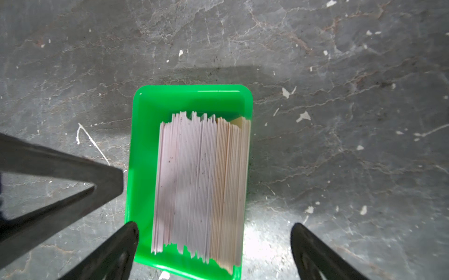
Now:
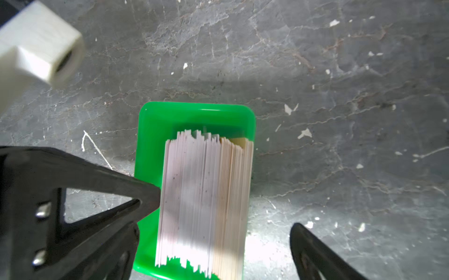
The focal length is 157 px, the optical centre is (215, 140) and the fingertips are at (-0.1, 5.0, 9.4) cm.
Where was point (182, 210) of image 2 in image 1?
[178, 194]
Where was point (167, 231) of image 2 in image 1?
[163, 216]
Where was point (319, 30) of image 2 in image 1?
[315, 11]
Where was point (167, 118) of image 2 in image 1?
[162, 104]
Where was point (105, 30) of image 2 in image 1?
[99, 21]
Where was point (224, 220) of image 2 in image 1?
[221, 202]
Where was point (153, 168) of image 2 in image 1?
[148, 156]
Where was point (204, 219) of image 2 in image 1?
[200, 203]
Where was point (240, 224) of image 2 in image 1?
[238, 205]
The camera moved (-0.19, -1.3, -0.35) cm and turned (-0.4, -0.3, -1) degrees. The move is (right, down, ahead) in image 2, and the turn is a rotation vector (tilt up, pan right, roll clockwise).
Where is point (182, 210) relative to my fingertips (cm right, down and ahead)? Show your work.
Match in image 1: (178, 194)
Lens distortion: small
With the camera's turn undone = (178, 194) rotated by (0.4, 0.3, 1) degrees = (178, 192)
Parallax in y = 192 - 210 = -18 px
Pixels from centre = 192 - 140 = 52 px
Depth = (focal length · move down - pixels from centre · move ahead) / parallax = (157 · (-1.3) - 52 · (-0.35)) / (-18) = (-204.1 - (-18.2)) / (-18) = -185.9 / (-18) = 10.3 cm
Right of the camera ≈ -2.1 cm
Down from the camera ≈ 4.3 cm
Offset = (right, down, depth) - fingertips = (-2.1, 4.3, 10.3) - (-0.1, 5.0, 9.4) = (-2.0, -0.7, 0.9) cm
Between the fingers? maybe
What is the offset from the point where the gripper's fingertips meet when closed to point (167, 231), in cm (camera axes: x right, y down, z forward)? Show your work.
Match in image 1: (163, 216)
Lens distortion: small
With the camera's turn undone = (163, 216) rotated by (0.4, 0.3, 1) degrees = (163, 214)
Parallax in y = 214 - 231 = -17 px
Pixels from centre = 214 - 140 = 74 px
Depth = (focal length · move down - pixels from centre · move ahead) / parallax = (157 · (-1.3) - 74 · (-0.35)) / (-17) = (-204.1 - (-25.9)) / (-17) = -178.2 / (-17) = 10.5 cm
Right of the camera ≈ -3.2 cm
Down from the camera ≈ 5.7 cm
Offset = (right, down, depth) - fingertips = (-3.2, 5.7, 10.5) - (-0.1, 5.0, 9.4) = (-3.1, 0.7, 1.1) cm
Between the fingers? maybe
